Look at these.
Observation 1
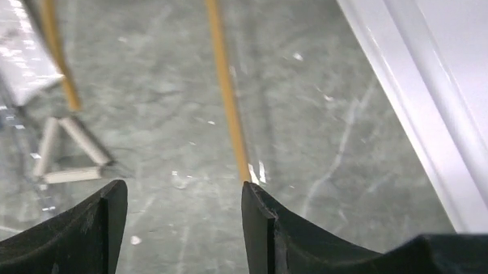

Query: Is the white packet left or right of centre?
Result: left
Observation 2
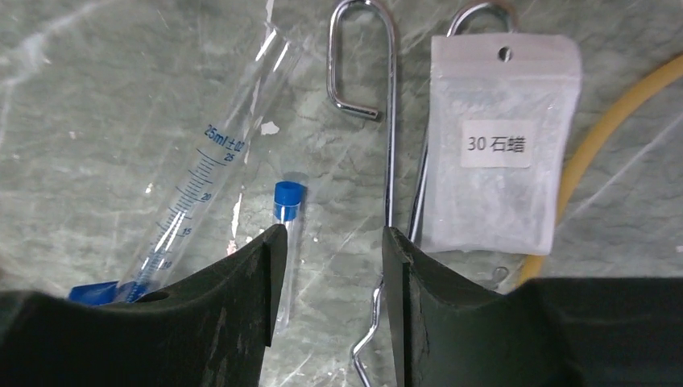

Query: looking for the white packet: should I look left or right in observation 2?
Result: right
